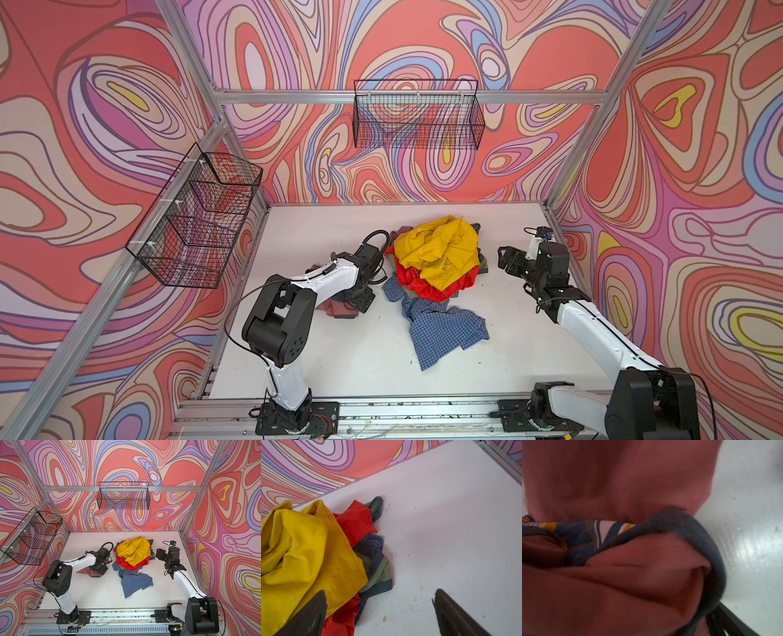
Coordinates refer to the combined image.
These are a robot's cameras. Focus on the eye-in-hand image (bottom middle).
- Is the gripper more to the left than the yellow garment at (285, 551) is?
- no
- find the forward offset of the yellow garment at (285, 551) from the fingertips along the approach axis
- 9.6 centimeters
